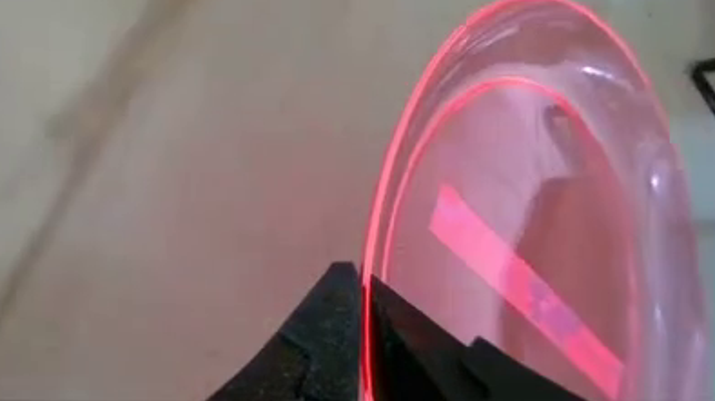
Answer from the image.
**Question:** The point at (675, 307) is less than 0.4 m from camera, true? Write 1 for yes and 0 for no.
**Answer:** 1

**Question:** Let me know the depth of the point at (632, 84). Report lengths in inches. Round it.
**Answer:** Estimated at 7 in.

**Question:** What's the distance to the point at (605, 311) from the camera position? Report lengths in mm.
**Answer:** Looks like 182 mm.

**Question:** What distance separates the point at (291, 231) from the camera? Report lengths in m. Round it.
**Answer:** Somewhere near 0.18 m.

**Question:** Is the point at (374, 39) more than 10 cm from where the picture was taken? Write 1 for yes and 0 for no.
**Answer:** 1

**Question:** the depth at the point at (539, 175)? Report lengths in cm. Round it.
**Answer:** Estimated at 16 cm.

